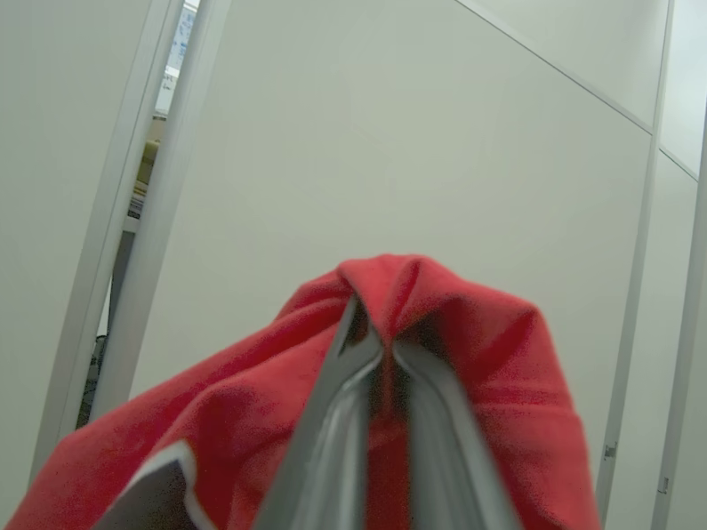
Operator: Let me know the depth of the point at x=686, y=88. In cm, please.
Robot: Somewhere near 96.0 cm.
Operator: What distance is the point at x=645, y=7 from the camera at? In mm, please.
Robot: Roughly 906 mm from the viewpoint.
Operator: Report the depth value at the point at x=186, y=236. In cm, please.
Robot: The depth is 53.4 cm.
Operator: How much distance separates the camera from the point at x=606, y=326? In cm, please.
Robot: About 93.3 cm.
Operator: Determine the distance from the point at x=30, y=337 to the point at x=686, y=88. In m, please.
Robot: ~1.330 m
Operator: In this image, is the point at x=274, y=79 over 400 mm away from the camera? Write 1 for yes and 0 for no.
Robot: 1
